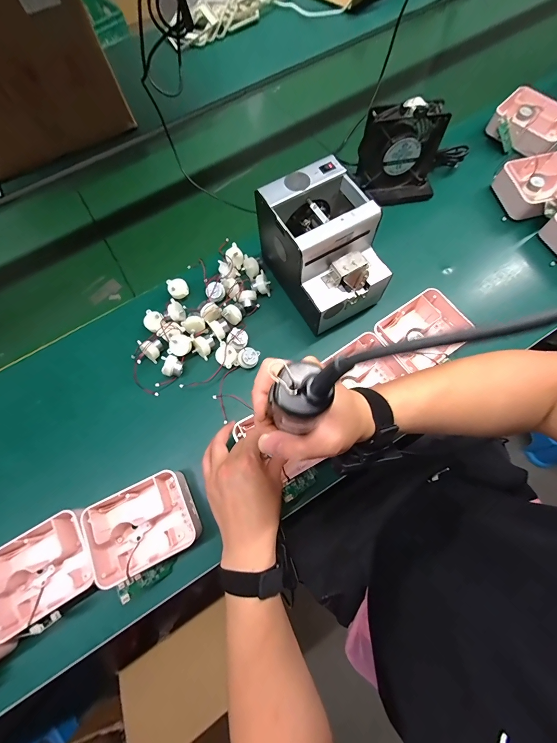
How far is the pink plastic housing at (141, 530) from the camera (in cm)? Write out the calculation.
Endpoints: (90, 553), (194, 503)
Actual size ≈ 15.1 cm
Apparent size = √((194 - 90)² + (553 - 503)²) = 115 px
Focal length ≈ 300 px
Depth = focal length × actual size / apparent size = 300 × 15.1 / 115 = 39.4 cm
